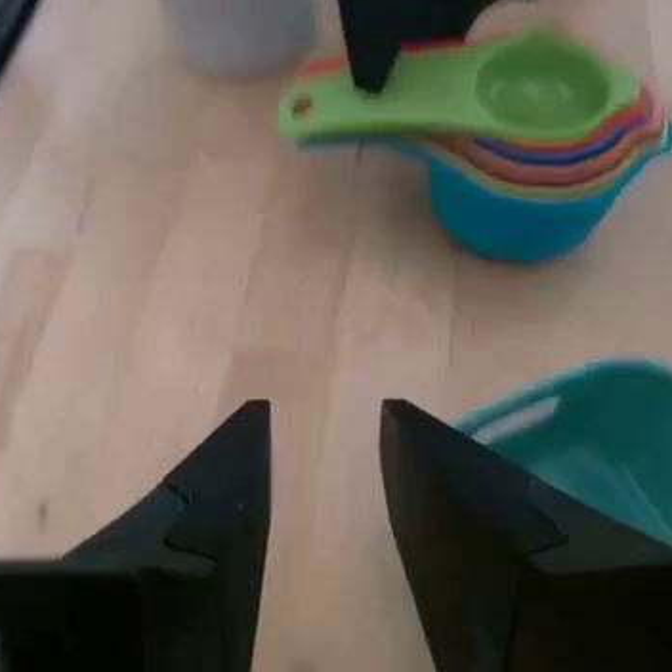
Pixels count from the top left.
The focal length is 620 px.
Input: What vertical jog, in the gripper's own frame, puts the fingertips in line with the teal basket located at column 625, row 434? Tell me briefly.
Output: It's 0.056 m down.
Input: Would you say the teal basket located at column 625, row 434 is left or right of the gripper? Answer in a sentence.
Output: In this image, the teal basket located at column 625, row 434 sits on the gripper's right.
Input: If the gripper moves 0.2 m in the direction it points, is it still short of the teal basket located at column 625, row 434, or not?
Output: no
